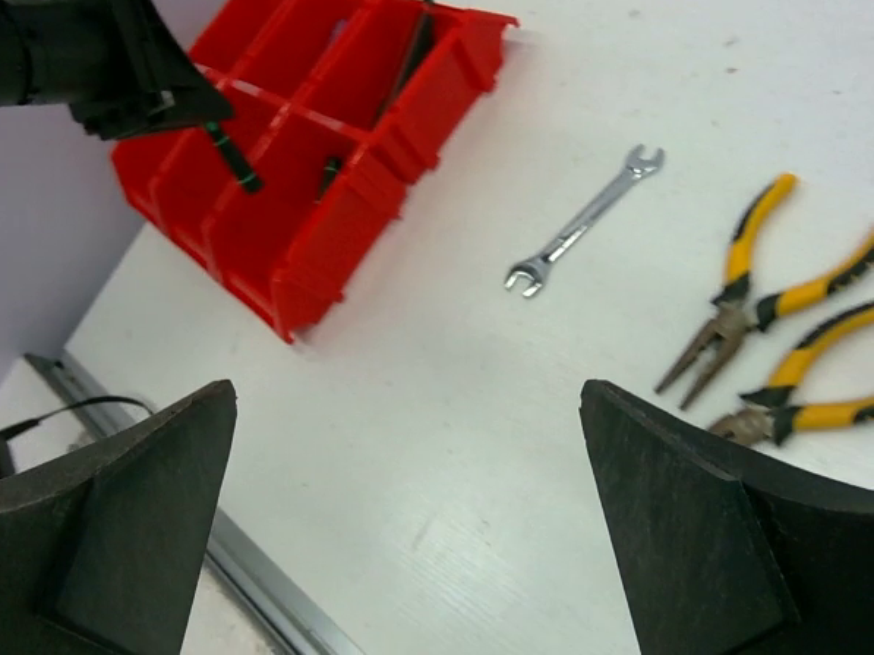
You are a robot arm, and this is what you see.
silver wrench (x, y): (581,221)
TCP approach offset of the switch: Switch not found
